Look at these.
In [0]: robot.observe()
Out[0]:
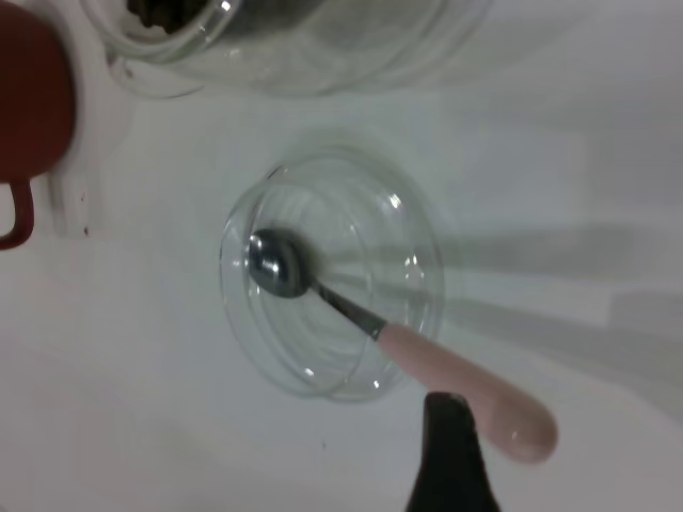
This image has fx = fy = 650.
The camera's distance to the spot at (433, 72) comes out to 19.8 centimeters.
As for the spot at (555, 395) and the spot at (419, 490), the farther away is the spot at (555, 395).
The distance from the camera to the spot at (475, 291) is 20.0 centimeters.
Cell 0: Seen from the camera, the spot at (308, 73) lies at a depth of 23.0 centimeters.
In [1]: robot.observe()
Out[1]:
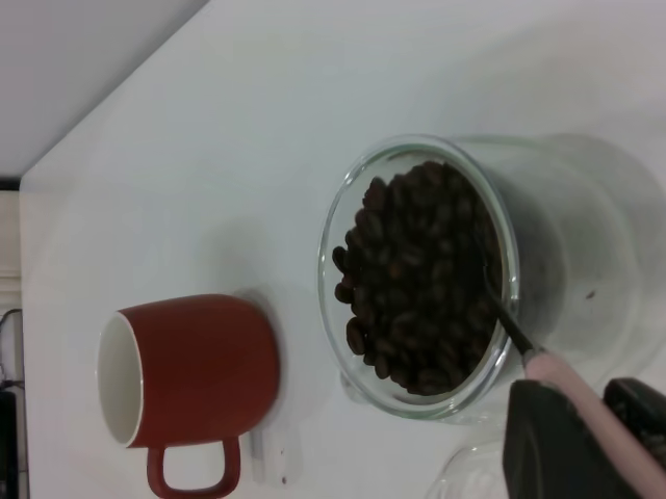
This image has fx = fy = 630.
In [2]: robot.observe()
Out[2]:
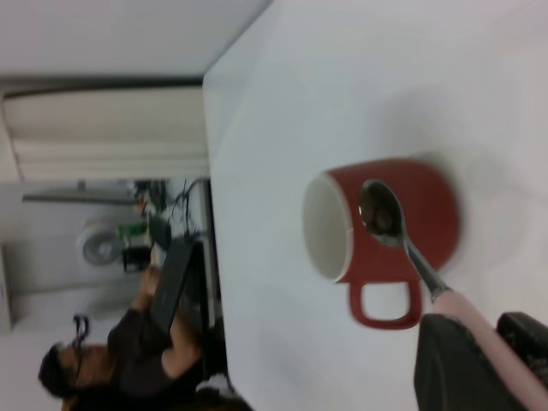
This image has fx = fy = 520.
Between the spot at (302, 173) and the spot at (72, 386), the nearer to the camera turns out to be the spot at (302, 173).
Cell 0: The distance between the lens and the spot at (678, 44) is 15.4 centimeters.
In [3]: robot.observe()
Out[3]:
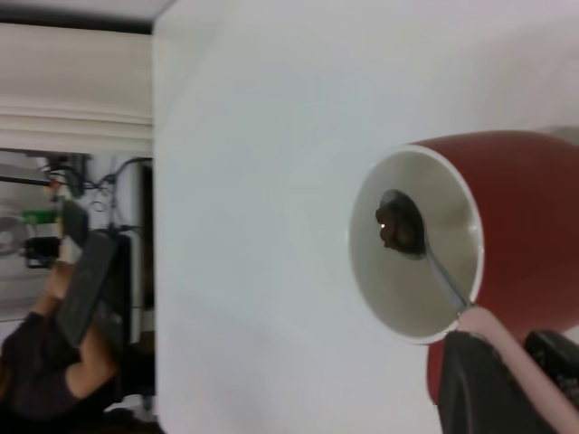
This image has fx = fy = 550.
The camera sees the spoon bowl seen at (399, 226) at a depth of 19.6 centimeters.
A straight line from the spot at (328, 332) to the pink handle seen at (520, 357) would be 31.0 centimeters long.
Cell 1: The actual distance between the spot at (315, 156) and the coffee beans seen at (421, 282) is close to 17.0 centimeters.
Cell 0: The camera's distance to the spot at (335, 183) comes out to 23.0 centimeters.
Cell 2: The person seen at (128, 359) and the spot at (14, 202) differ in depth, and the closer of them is the person seen at (128, 359).
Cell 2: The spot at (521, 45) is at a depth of 29.7 centimeters.
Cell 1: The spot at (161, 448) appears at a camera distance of 36.0 centimeters.
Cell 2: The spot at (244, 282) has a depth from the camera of 84.2 centimeters.
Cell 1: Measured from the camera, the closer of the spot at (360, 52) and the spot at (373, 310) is the spot at (373, 310).
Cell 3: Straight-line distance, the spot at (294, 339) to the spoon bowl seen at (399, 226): 28.6 centimeters.
